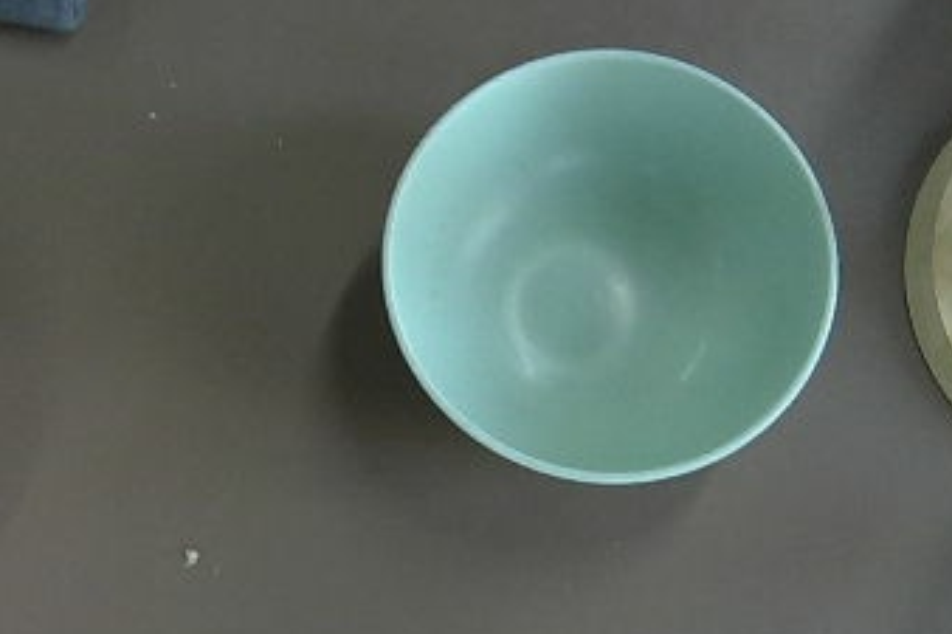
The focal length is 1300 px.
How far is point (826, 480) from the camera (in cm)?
42.9
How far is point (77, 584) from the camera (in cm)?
43.2
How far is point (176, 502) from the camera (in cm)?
43.5
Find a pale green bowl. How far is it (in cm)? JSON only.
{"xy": [612, 263], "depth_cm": 43.2}
